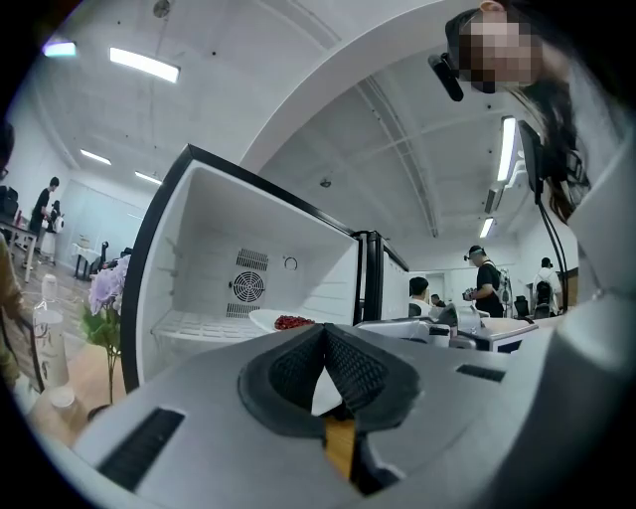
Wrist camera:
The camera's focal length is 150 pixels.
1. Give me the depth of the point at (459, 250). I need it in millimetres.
4185mm
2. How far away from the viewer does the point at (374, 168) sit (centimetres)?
257.8cm
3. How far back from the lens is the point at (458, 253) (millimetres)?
4198mm
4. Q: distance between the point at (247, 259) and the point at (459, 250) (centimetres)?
641.6cm
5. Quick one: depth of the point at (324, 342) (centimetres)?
9.9cm
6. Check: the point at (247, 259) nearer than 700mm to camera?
yes
